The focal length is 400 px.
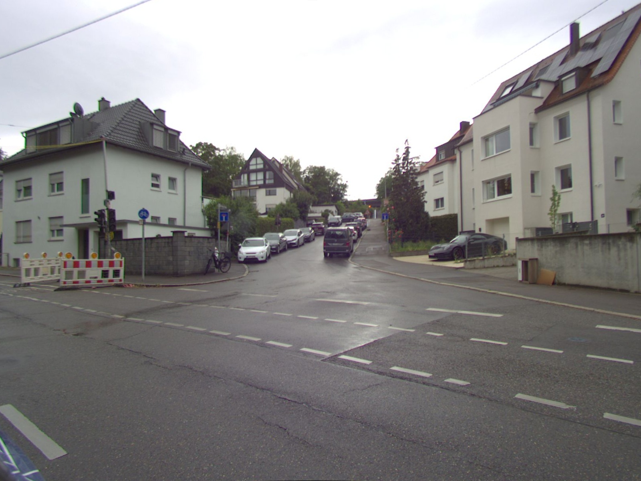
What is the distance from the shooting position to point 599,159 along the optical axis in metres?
21.7

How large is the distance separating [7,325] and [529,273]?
47.4 ft

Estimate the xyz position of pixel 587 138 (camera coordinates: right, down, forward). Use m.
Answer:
(14.81, -5.52, 22.39)

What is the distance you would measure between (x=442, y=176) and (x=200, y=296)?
3814 cm

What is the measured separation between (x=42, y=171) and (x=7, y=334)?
25278 millimetres

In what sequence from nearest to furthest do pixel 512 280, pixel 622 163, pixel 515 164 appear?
pixel 512 280, pixel 622 163, pixel 515 164

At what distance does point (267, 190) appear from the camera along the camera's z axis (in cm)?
6881

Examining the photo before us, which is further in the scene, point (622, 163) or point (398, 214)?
point (398, 214)

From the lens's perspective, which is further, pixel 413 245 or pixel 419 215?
pixel 419 215

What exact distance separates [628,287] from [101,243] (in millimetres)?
21781

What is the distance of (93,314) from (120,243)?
1148 centimetres

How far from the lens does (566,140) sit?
23.6m

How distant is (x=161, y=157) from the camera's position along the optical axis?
27.1 m

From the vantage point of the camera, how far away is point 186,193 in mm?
29775

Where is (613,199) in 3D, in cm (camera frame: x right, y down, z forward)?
(1566, -215, 2155)

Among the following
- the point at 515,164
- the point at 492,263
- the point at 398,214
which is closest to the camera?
the point at 492,263

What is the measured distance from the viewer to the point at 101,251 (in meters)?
20.4

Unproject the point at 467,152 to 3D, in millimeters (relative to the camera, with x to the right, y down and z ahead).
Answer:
(11839, -6835, 32313)

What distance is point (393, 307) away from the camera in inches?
357

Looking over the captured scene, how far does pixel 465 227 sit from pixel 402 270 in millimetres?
16010

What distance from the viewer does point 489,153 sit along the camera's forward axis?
28637mm

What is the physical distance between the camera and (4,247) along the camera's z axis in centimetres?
2972

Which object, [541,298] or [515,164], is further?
[515,164]
